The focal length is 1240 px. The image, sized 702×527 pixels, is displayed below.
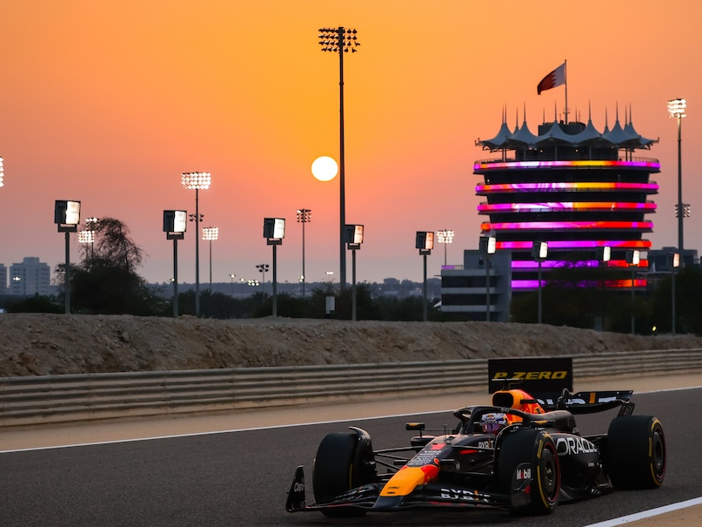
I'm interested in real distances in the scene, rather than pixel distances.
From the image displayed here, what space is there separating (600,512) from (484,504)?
4.35ft

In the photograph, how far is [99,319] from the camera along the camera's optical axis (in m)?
32.6

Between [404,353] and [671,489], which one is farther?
[404,353]

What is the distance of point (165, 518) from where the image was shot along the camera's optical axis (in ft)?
33.3

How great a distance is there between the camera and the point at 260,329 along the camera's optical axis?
38.3 m

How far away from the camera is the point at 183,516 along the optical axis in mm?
10282

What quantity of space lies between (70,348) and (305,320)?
62.5 feet

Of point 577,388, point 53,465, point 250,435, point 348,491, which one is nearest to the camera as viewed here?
point 348,491

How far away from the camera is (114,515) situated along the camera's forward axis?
10.3 meters

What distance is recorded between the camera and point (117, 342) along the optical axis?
31.9 metres

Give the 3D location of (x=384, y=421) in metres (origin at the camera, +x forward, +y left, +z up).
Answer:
(20.87, -0.57, -2.65)

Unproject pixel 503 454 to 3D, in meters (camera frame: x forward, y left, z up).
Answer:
(9.84, -1.21, -1.51)

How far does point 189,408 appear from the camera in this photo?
22024mm

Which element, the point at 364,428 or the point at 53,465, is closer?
the point at 53,465

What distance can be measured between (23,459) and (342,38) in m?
45.4

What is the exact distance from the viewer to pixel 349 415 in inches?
870

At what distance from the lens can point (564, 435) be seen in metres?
11.0

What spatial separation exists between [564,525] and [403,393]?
17.7m

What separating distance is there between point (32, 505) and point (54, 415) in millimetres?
9025

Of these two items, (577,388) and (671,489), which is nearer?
(671,489)

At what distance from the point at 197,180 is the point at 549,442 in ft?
210

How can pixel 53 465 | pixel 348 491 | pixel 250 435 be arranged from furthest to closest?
pixel 250 435, pixel 53 465, pixel 348 491

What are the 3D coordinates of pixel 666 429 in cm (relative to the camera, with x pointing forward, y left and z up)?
(1886, -483, -253)
